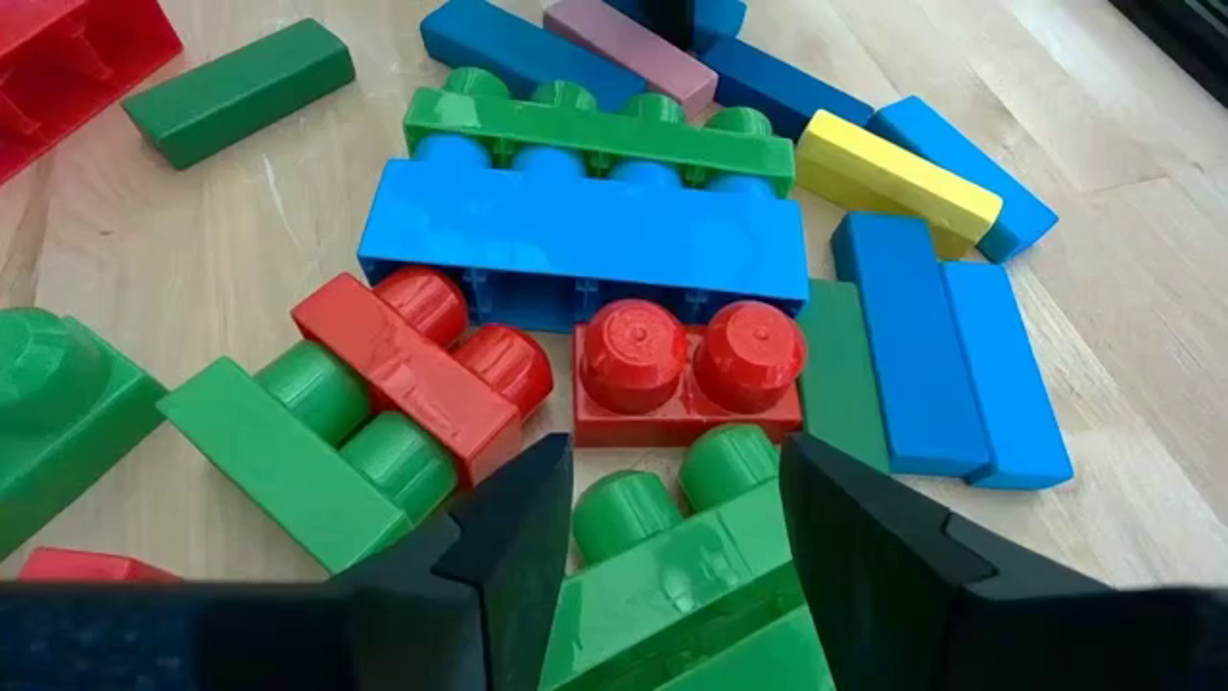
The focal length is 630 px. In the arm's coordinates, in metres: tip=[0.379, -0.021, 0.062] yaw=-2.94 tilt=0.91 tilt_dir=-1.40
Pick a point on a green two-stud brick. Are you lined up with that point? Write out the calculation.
Green two-stud brick: at (674, 555)
Where the gripper would land if lowered vertically: (659, 522)
Offset right in the picture ≈ 0.003 m
Offset up in the picture ≈ -0.007 m
Picture right, in the arm's axes = (cos(yaw), sin(yaw)) = (cos(-2.94), sin(-2.94)) = (-0.980, -0.200)
Picture up, in the arm's axes = (-sin(yaw), cos(yaw)) = (0.200, -0.980)
Move = offset right × picture right + offset up × picture up = 0.003 × (-0.980, -0.200) + (-0.007) × (0.200, -0.980) = (-0.004, 0.006) m
New position = tip + move = (0.379, -0.021) + (-0.004, 0.006) = (0.375, -0.015) m
Length of the move = √((-0.004)² + 0.006²) = 0.007 m
Lined up (within 0.02 m)? 0.007 < 0.02, so yes
